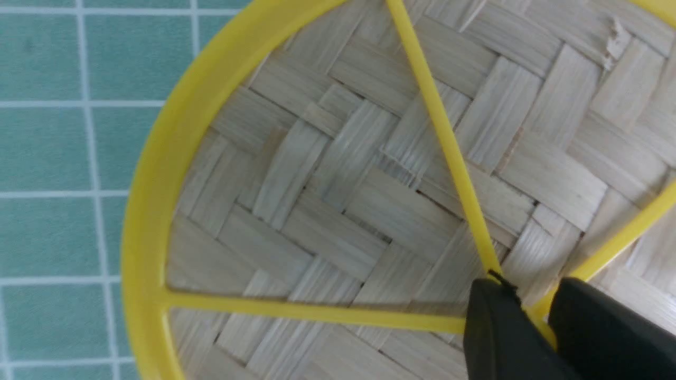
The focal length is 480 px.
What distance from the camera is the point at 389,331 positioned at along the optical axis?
134mm

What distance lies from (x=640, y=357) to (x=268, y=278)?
0.091 meters

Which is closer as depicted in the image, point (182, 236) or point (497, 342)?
point (497, 342)

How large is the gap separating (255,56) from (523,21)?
76 mm

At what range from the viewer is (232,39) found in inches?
5.44

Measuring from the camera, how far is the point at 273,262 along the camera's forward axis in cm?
13.7

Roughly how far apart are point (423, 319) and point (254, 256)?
0.168 feet

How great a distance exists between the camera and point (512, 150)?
133 millimetres

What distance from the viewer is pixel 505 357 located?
85mm

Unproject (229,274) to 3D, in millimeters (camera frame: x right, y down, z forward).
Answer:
(-32, 23, 140)

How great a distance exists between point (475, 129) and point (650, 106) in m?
0.048

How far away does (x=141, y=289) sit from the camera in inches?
5.57

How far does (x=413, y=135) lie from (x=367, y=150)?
1.4cm

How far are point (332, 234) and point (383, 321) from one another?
0.028m

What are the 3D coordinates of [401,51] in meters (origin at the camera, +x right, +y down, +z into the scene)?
(0.017, -0.041, 0.137)

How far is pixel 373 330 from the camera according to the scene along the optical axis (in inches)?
5.30

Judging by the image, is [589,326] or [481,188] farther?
[481,188]

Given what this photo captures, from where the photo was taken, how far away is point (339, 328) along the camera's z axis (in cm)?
13.5

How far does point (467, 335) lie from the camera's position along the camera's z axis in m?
0.115

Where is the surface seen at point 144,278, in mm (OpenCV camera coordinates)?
(-58, 25, 142)

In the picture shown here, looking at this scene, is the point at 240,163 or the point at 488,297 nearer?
the point at 488,297
